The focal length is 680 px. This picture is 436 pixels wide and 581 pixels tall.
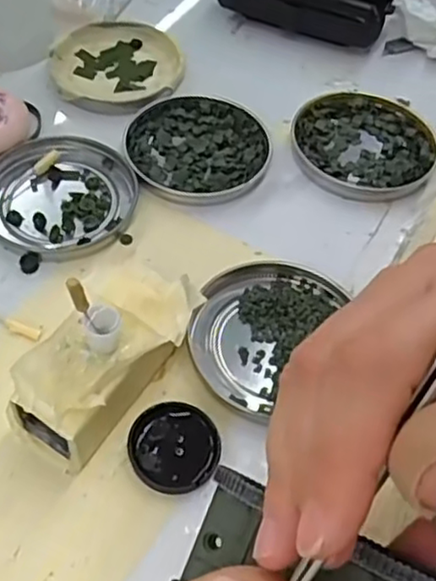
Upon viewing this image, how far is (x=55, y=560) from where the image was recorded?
0.807 ft

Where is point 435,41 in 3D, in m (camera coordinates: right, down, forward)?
(0.137, -0.157, 0.438)

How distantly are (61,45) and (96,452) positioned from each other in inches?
10.43

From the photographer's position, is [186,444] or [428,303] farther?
[186,444]

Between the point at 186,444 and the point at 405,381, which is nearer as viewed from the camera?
the point at 405,381

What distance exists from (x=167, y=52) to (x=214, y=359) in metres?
0.22

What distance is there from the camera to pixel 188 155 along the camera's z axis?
37.1 centimetres

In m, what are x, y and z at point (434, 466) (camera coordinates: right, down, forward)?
(0.041, 0.033, 0.135)

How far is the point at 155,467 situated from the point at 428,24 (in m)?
0.33

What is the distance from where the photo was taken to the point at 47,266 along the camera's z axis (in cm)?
32.1

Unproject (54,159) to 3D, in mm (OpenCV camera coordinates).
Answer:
(-88, -71, 359)

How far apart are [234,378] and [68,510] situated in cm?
8.7

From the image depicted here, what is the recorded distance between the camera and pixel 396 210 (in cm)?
36.2

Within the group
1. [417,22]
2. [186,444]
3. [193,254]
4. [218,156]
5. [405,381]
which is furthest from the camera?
[417,22]

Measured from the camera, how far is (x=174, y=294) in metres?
0.28

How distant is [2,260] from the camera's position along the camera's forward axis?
0.32m

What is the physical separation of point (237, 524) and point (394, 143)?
0.26 m

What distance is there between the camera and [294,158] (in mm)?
378

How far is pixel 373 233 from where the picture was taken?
35.5cm

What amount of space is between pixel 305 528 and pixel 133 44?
351 millimetres

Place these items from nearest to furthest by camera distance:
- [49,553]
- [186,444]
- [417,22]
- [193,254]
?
[49,553] < [186,444] < [193,254] < [417,22]

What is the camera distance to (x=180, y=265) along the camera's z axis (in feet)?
1.09

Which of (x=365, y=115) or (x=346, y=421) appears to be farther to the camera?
(x=365, y=115)
